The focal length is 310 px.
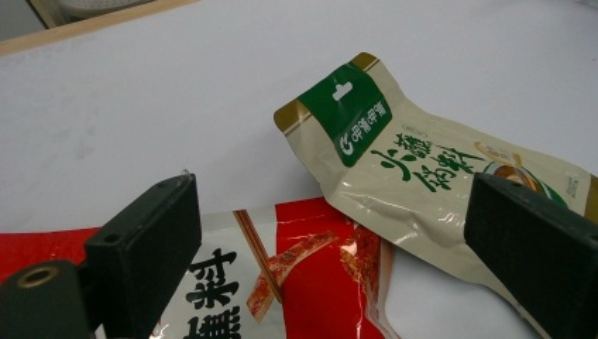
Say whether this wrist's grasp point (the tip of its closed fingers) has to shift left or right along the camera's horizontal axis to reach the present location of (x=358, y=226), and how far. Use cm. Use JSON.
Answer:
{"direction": "right", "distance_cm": 2.0}

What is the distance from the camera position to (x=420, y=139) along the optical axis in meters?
0.20

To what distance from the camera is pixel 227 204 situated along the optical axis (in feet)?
0.61

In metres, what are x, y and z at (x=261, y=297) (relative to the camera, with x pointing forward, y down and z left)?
(0.136, 0.057, 0.017)

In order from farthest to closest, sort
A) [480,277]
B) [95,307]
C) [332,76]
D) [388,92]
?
[388,92] → [332,76] → [480,277] → [95,307]

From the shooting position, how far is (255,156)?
0.21m

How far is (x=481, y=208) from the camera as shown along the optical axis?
3.43 inches

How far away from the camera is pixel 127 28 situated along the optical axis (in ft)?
1.08

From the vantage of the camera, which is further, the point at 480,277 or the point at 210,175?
the point at 210,175

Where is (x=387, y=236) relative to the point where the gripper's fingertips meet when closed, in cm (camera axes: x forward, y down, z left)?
(3.5, 2.5, -3.3)

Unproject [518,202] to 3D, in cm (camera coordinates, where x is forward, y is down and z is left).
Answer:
(7.5, 0.8, -5.4)

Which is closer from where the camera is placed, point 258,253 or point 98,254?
point 98,254

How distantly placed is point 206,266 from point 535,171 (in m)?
0.20

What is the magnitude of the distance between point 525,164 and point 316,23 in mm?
237

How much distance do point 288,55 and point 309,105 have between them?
14.3 cm

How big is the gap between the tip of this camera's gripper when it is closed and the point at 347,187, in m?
0.05

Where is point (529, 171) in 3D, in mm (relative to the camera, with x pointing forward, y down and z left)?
(186, 1, -141)

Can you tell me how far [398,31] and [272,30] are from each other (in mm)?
129

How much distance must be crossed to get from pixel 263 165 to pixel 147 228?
0.14m

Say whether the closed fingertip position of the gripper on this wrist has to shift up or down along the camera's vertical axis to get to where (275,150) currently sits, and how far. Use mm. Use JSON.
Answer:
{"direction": "up", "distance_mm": 21}

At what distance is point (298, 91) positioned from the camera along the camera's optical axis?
9.99 inches

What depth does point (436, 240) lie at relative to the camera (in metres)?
0.15

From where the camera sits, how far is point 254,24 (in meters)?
0.33

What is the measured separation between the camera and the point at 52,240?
0.517 ft

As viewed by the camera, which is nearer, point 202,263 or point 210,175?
point 202,263

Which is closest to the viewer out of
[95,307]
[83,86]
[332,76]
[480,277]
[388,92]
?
[95,307]

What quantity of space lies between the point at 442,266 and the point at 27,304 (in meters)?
0.15
